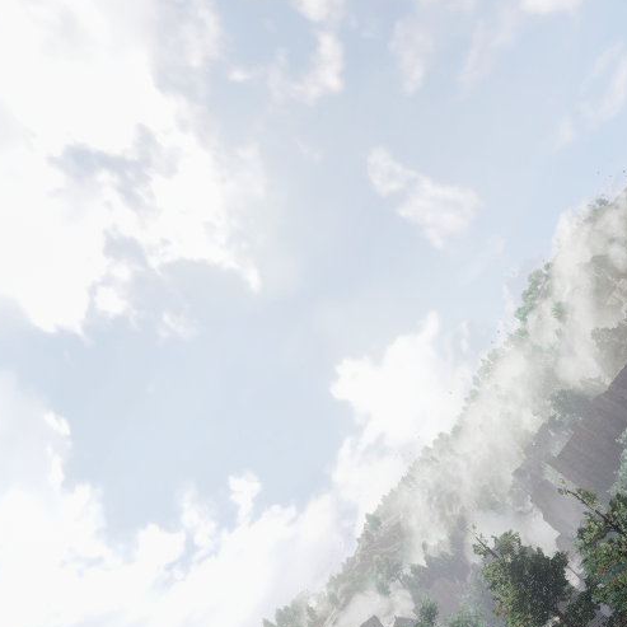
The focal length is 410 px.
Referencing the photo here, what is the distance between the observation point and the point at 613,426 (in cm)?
4872

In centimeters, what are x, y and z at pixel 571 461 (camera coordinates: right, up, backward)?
(3049, -1728, -4939)

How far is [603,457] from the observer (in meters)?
48.1

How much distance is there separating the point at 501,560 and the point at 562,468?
113 feet

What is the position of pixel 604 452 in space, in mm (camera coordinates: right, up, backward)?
(33402, -15750, -47964)

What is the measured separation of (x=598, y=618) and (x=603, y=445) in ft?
63.4

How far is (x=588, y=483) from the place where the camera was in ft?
156

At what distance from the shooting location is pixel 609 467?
47597mm

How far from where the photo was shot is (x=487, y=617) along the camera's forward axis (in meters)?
55.3

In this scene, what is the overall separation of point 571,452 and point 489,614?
25105mm

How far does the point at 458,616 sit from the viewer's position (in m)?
34.1

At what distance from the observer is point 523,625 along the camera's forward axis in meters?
19.5

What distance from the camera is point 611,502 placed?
45.3ft

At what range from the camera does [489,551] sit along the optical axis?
74.5ft

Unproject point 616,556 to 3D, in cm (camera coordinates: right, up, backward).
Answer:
(948, -757, -1324)
